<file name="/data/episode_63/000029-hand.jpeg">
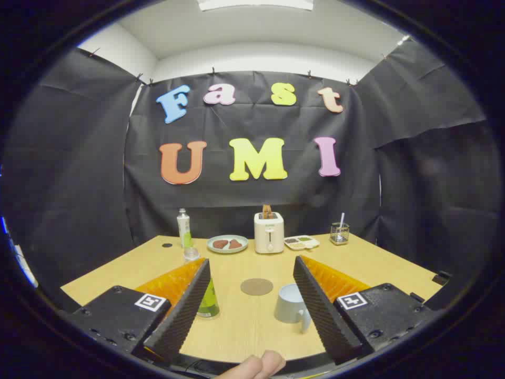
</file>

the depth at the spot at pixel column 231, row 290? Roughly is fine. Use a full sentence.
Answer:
The spot at pixel column 231, row 290 lies at roughly 39 cm from the camera.
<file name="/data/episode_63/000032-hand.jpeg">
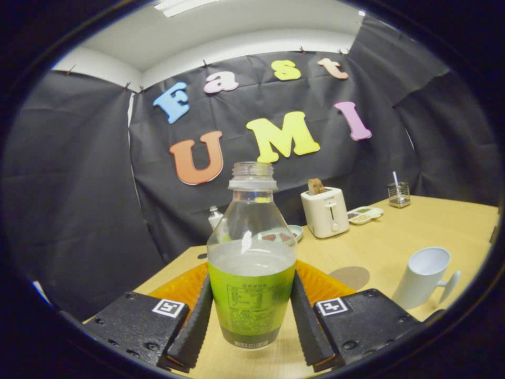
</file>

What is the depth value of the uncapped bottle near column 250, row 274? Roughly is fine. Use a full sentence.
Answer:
The z-distance from the camera to the uncapped bottle near column 250, row 274 is 9 cm.
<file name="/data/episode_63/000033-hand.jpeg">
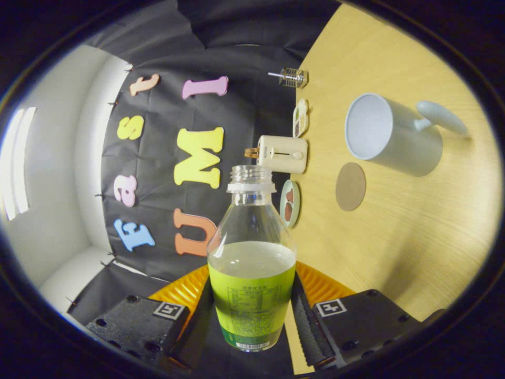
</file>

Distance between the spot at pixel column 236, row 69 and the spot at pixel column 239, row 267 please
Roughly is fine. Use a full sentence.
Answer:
A string stretched from the spot at pixel column 236, row 69 to the spot at pixel column 239, row 267 would measure 108 cm.
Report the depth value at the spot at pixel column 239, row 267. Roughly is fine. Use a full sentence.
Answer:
The depth of the spot at pixel column 239, row 267 is 9 cm.
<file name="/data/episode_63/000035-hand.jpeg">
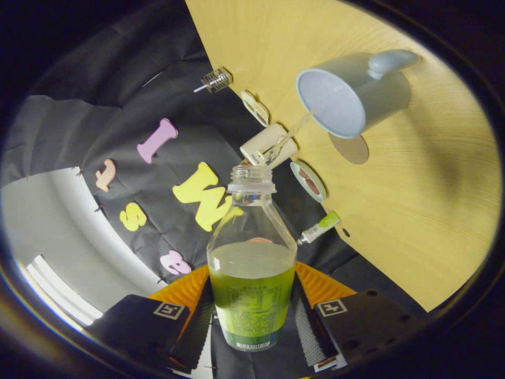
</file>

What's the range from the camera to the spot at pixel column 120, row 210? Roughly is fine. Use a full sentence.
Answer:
From the lens, the spot at pixel column 120, row 210 is about 97 cm away.
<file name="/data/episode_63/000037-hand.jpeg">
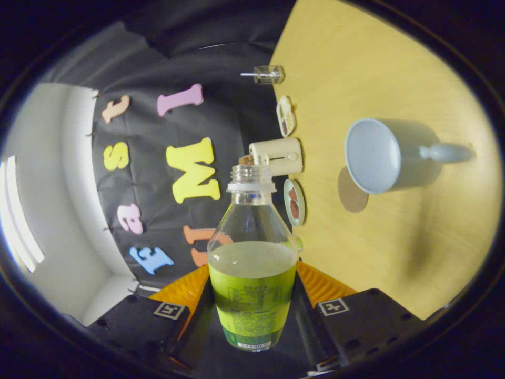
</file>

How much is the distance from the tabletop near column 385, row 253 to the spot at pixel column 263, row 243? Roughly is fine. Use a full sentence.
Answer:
The distance from the tabletop near column 385, row 253 to the spot at pixel column 263, row 243 is 27 cm.
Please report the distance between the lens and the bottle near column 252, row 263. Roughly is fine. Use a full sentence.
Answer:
From the viewpoint of this photo, the bottle near column 252, row 263 is 9 cm away.
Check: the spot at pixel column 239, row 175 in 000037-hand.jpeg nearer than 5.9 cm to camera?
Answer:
no
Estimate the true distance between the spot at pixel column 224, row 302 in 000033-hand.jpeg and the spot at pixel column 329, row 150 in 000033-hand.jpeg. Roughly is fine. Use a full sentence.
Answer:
The spot at pixel column 224, row 302 in 000033-hand.jpeg and the spot at pixel column 329, row 150 in 000033-hand.jpeg are 47 cm apart.
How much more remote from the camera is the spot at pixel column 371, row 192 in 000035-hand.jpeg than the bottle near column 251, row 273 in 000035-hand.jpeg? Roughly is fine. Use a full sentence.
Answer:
The offset in depth of the spot at pixel column 371, row 192 in 000035-hand.jpeg relative to the bottle near column 251, row 273 in 000035-hand.jpeg is 26 cm.
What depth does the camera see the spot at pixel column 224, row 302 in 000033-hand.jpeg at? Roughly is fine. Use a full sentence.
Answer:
The depth at the spot at pixel column 224, row 302 in 000033-hand.jpeg is 9 cm.
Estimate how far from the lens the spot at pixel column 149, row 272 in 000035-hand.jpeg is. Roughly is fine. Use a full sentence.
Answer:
Along the camera's viewing axis, the spot at pixel column 149, row 272 in 000035-hand.jpeg is 112 cm out.
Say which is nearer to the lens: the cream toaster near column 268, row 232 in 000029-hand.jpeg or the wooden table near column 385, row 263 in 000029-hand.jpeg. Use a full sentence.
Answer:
Comparing the cream toaster near column 268, row 232 in 000029-hand.jpeg and the wooden table near column 385, row 263 in 000029-hand.jpeg, the smaller distance from the camera belongs to the wooden table.
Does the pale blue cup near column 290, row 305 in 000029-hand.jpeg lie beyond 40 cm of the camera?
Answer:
no
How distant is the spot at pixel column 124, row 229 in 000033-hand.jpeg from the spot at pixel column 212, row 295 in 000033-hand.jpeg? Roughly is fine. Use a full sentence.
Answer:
Between the spot at pixel column 212, row 295 in 000033-hand.jpeg and the spot at pixel column 124, row 229 in 000033-hand.jpeg, the distance is 130 cm.
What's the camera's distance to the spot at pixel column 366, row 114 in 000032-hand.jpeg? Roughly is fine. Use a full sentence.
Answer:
The spot at pixel column 366, row 114 in 000032-hand.jpeg has a depth from the camera of 79 cm.
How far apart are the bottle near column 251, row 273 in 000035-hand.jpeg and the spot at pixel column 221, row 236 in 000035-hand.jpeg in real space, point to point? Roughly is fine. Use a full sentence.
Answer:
From the bottle near column 251, row 273 in 000035-hand.jpeg to the spot at pixel column 221, row 236 in 000035-hand.jpeg it is 3 cm.
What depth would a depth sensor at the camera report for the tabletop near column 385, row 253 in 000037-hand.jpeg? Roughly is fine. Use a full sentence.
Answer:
In camera coordinates, the tabletop near column 385, row 253 in 000037-hand.jpeg has a depth of 21 cm.
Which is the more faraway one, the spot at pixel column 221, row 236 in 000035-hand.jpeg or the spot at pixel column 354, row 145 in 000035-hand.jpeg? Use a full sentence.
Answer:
Ranking the spot at pixel column 221, row 236 in 000035-hand.jpeg and the spot at pixel column 354, row 145 in 000035-hand.jpeg by depth, the farther comes out as the spot at pixel column 354, row 145 in 000035-hand.jpeg.
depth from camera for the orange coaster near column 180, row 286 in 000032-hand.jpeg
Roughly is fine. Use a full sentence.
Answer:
In camera coordinates, the orange coaster near column 180, row 286 in 000032-hand.jpeg has a depth of 9 cm.
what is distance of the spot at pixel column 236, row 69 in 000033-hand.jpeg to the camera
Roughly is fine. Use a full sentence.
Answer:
From where the picture was taken, the spot at pixel column 236, row 69 in 000033-hand.jpeg is about 74 cm away.
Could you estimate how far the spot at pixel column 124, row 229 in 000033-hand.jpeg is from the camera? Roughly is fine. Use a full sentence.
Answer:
The spot at pixel column 124, row 229 in 000033-hand.jpeg sits 97 cm from the camera.
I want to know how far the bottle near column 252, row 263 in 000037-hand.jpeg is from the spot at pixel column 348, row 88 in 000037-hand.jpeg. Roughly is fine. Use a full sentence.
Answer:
The distance separating the bottle near column 252, row 263 in 000037-hand.jpeg and the spot at pixel column 348, row 88 in 000037-hand.jpeg is roughly 37 cm.
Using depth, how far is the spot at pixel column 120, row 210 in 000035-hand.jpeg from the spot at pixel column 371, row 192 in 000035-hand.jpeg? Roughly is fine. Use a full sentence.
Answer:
The distance of the spot at pixel column 120, row 210 in 000035-hand.jpeg from the spot at pixel column 371, row 192 in 000035-hand.jpeg is about 144 cm.
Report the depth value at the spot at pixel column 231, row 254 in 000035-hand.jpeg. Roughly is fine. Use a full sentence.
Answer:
From the lens, the spot at pixel column 231, row 254 in 000035-hand.jpeg is about 10 cm away.
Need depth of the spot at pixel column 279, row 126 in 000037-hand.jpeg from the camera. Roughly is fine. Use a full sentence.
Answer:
As far as I can tell, the spot at pixel column 279, row 126 in 000037-hand.jpeg is 77 cm from the camera.
